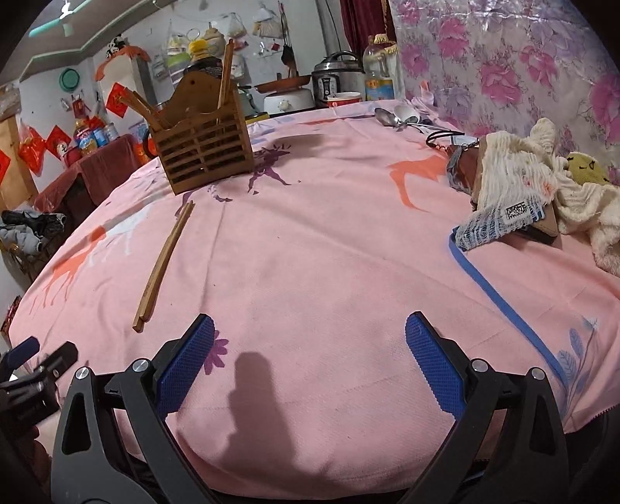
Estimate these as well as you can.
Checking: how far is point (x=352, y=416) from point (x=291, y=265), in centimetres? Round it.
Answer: 11cm.
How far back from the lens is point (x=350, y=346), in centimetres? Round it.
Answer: 11cm.
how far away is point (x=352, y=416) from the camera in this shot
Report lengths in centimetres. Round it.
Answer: 8cm.
